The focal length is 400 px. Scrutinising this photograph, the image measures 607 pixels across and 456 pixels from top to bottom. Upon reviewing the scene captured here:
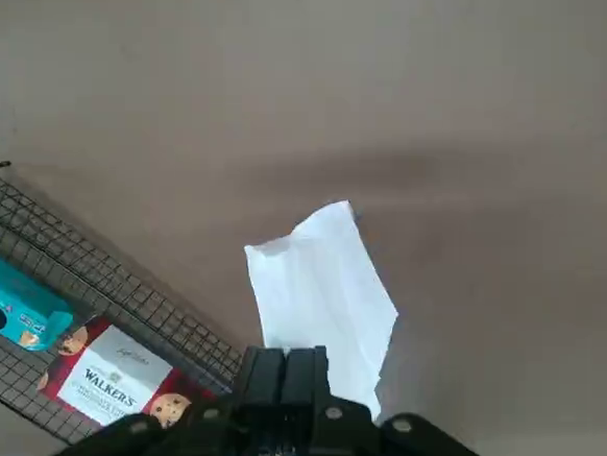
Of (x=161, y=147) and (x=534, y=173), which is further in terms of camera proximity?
(x=161, y=147)

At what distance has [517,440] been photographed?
39.3 cm

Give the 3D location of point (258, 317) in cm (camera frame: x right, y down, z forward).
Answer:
(-4.4, 8.7, 38.8)

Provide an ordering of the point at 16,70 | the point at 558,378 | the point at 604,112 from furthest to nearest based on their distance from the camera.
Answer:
the point at 558,378, the point at 16,70, the point at 604,112

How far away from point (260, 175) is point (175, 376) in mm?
217

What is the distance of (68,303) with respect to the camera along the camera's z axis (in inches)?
16.17

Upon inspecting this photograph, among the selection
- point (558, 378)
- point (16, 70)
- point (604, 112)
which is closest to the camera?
point (604, 112)

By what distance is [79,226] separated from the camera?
0.383 metres

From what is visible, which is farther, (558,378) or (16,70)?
(558,378)

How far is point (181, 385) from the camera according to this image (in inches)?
15.40

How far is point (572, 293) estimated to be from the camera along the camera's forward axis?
33.5cm

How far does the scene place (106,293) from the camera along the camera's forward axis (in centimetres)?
40.2

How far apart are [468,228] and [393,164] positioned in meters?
0.083

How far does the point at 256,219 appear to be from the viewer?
35.4 cm

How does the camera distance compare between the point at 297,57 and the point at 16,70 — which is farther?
the point at 16,70

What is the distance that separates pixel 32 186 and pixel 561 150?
1.480ft

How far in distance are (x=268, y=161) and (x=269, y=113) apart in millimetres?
38

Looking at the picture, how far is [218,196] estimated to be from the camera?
13.88 inches

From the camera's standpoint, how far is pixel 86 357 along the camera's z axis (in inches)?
14.57

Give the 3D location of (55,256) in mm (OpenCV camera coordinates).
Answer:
(-243, 28, 397)

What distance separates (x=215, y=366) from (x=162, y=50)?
0.964 ft

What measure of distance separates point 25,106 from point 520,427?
0.546m

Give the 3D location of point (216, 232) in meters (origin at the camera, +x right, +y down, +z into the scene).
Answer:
(-0.078, 0.004, 0.364)
